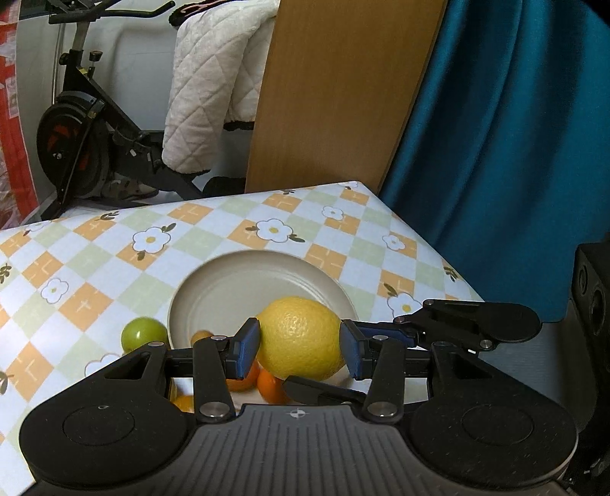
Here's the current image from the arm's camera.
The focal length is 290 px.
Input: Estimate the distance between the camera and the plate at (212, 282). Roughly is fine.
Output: 31 centimeters.
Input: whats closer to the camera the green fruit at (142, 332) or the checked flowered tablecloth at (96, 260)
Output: The green fruit.
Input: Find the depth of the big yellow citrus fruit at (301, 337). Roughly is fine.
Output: 15 centimeters.
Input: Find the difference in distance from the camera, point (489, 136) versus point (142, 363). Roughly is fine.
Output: 34 centimeters.
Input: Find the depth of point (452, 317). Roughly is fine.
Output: 16 centimeters.
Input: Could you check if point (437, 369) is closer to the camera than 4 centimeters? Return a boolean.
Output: False
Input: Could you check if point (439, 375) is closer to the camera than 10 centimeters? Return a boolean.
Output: True
